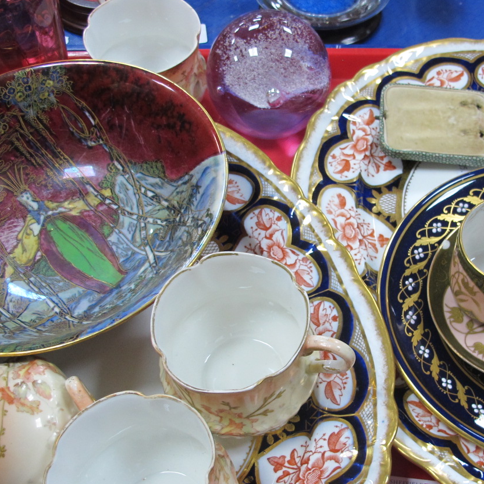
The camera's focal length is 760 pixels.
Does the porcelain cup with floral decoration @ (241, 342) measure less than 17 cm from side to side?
yep
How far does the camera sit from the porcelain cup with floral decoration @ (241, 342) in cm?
39.0
